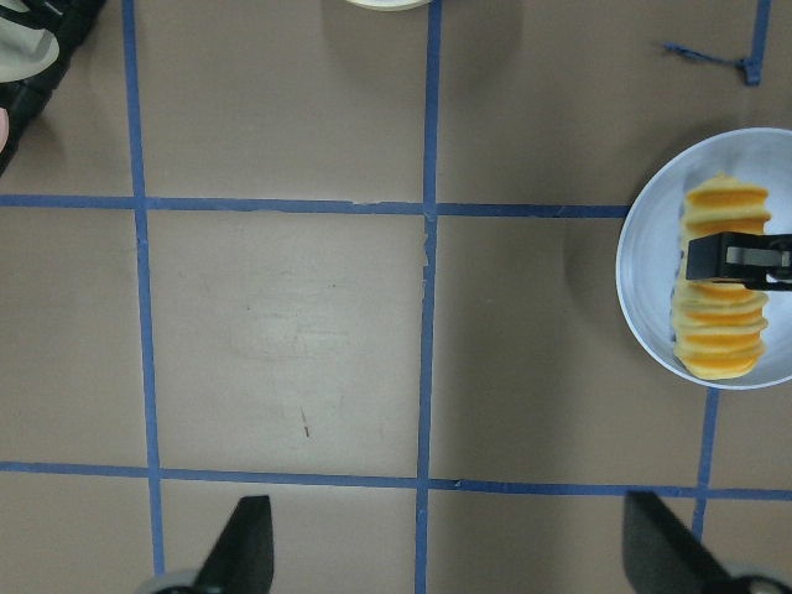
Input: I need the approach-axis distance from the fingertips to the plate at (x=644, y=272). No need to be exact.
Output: 31 cm
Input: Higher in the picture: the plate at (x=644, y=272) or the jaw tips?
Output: the plate at (x=644, y=272)
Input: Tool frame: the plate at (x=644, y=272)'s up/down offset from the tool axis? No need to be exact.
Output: up 5 cm
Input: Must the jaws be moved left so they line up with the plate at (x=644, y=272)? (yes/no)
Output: no
